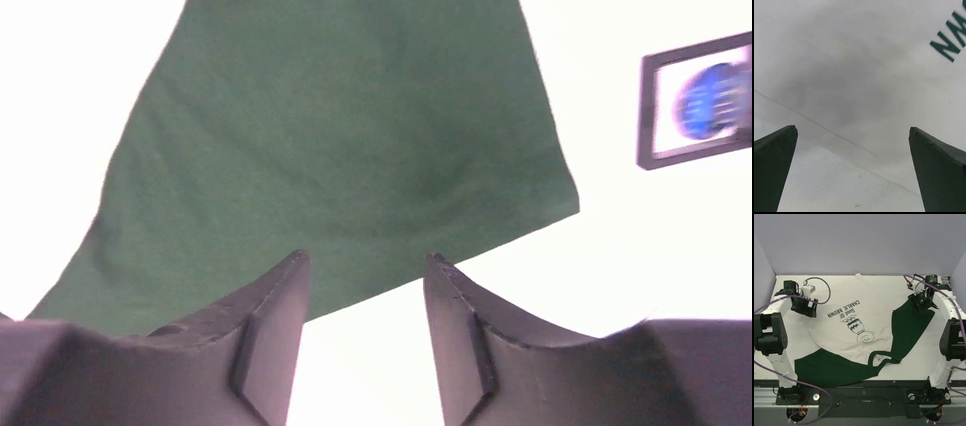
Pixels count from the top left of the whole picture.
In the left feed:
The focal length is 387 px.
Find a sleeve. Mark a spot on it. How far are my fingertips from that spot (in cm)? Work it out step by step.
Where the fingertips would meet: at (365, 259), depth ~ 14.9 cm
Sleeve: at (355, 133), depth ~ 22.0 cm
Forward = object depth - fingertip depth = 22.0 - 14.9 = 7.1 cm
Right of the fingertips ~ -0.7 cm
Down from the fingertips ~ -6.3 cm
Distance = sqrt(forward**2 + right**2 + down**2) = sqrt(7.1**2 + (-0.7)**2 + (-6.3)**2) = 9.5 cm
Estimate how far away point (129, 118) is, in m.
0.209
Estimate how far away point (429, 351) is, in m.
0.294
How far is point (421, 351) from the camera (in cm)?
29.3
